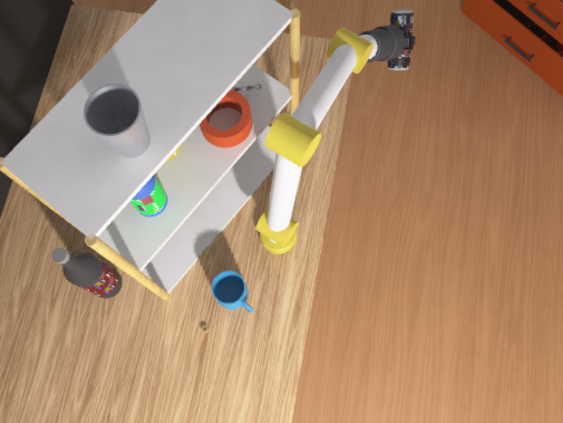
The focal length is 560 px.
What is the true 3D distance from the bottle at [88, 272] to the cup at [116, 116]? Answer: Roughly 43.7cm
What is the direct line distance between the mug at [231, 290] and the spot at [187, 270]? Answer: Roughly 12.1cm
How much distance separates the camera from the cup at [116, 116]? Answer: Roughly 87.5cm
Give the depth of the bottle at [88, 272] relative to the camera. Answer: Roughly 117.4cm
